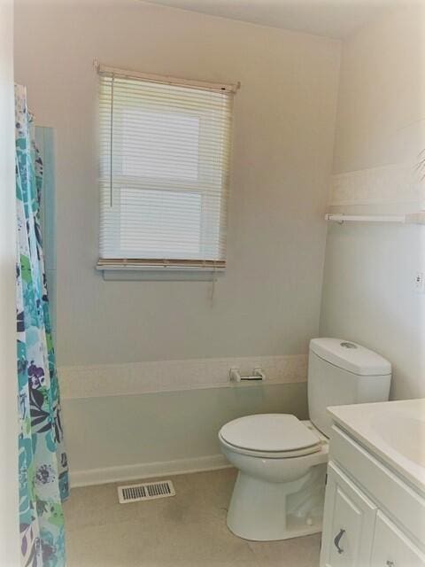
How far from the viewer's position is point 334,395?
1833mm

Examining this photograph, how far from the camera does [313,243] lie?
7.53 feet

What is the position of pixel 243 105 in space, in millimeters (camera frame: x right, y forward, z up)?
(159, 2070, 900)

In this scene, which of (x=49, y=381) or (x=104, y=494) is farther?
(x=104, y=494)

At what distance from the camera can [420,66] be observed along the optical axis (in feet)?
5.40

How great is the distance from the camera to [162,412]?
7.22 feet

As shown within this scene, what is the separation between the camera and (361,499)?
4.15 ft

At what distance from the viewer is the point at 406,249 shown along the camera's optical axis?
5.66 feet

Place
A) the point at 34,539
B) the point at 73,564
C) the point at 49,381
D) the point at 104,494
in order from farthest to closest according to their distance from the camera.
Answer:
the point at 104,494, the point at 73,564, the point at 49,381, the point at 34,539

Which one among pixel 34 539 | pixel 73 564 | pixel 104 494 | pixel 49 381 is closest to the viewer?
pixel 34 539

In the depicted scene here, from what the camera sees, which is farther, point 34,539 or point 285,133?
point 285,133

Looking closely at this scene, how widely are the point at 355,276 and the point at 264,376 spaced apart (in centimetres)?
74

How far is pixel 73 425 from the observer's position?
208 centimetres

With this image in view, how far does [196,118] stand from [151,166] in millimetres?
324

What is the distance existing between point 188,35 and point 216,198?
30.4 inches

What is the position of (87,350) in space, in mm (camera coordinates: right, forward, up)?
(-625, 2039, -334)

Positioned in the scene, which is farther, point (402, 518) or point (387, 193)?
point (387, 193)

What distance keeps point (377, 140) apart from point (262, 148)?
56 cm

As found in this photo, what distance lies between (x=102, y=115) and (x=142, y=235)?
1.89 feet

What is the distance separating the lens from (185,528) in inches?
72.6

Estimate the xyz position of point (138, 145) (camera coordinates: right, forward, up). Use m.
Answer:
(-0.35, 1.95, 0.66)

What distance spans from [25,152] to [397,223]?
4.82 feet

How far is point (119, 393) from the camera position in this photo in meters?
2.12
